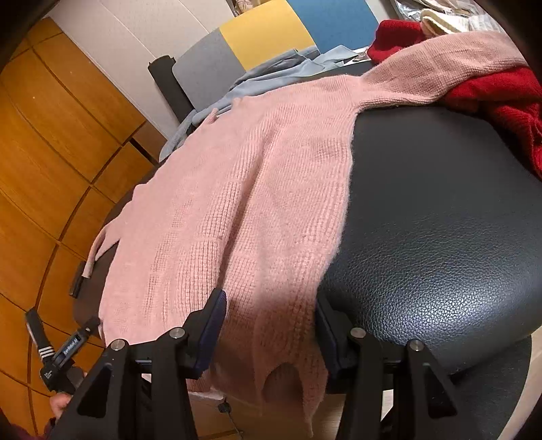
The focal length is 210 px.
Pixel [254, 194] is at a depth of 215mm.
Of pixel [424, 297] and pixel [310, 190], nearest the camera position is pixel [424, 297].
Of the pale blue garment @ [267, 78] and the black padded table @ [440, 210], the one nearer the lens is the black padded table.
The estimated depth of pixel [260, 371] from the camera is 121mm.
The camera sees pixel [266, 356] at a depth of 122mm.
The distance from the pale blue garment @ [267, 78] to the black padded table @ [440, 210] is 894mm.
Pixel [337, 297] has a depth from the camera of 124mm.
